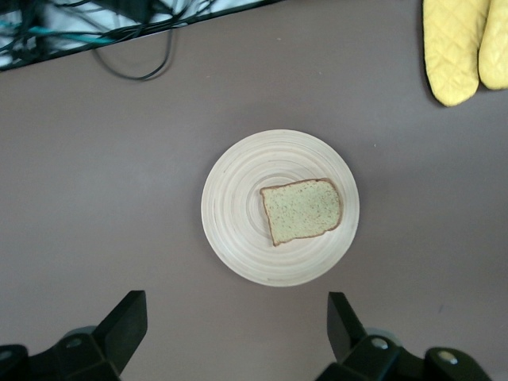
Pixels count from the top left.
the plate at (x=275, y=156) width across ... 0.307 m
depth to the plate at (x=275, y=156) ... 0.598 m
